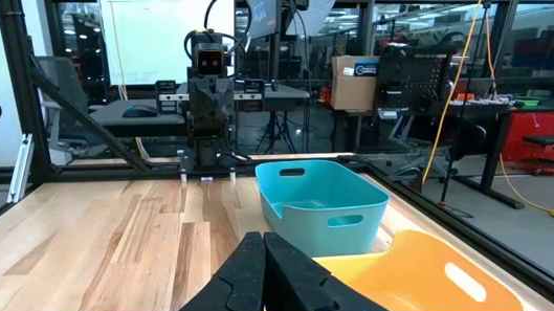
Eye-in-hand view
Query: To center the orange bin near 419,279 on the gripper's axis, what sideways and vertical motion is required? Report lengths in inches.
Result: It's 7.0 in to the right and 6.0 in down.
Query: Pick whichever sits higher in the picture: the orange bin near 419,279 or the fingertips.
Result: The fingertips are higher in the picture.
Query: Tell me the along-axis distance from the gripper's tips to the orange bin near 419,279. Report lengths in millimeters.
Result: Estimated 192 mm.
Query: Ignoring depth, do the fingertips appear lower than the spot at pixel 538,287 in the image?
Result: No.
